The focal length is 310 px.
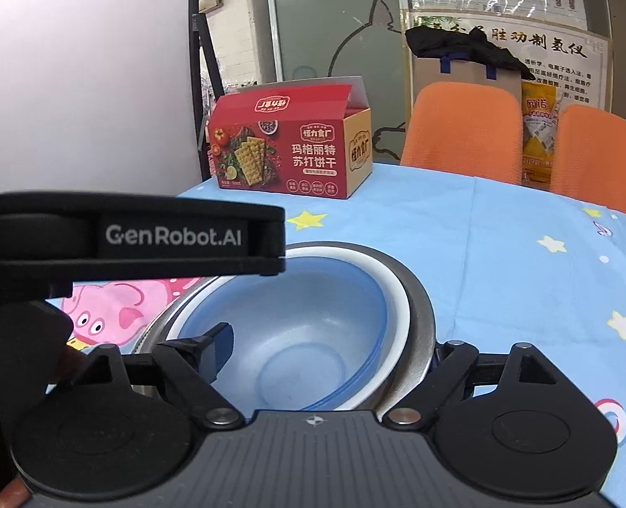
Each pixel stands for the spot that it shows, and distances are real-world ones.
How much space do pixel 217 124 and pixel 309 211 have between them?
0.208 m

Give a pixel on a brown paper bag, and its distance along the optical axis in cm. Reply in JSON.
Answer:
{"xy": [466, 73], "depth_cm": 88.4}

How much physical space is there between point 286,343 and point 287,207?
0.258 m

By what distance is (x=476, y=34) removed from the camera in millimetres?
864

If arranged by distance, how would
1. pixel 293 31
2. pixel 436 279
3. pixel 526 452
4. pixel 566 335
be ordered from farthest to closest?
pixel 293 31
pixel 436 279
pixel 566 335
pixel 526 452

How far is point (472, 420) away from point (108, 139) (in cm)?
68.1

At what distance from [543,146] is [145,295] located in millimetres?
1285

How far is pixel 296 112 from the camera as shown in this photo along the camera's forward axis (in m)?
0.378

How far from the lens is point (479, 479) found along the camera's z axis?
0.115 feet

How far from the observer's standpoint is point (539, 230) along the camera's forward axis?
29.7 centimetres

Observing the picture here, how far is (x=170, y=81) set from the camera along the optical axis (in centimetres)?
56.6

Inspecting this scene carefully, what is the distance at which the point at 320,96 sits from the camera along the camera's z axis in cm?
37.0

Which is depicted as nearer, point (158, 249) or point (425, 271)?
point (158, 249)

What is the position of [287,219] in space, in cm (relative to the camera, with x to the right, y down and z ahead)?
(-3.1, -4.1, 37.2)

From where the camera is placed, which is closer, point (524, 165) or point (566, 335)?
point (566, 335)

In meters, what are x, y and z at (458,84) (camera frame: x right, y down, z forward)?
(0.425, -0.497, 0.741)

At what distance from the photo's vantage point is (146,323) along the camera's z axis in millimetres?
222

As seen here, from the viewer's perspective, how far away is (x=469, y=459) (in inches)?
1.59
